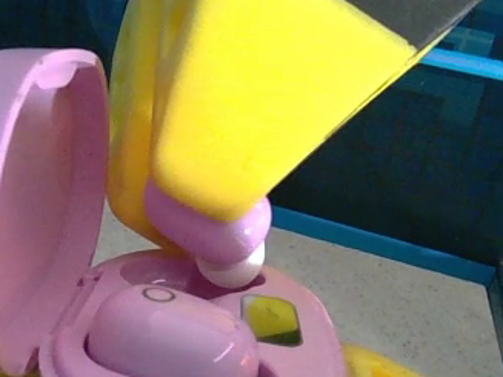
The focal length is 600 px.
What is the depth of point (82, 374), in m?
0.065
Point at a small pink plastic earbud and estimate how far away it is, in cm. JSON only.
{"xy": [213, 234], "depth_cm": 8.9}
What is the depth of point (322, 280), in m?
0.585
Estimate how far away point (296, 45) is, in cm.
8.2
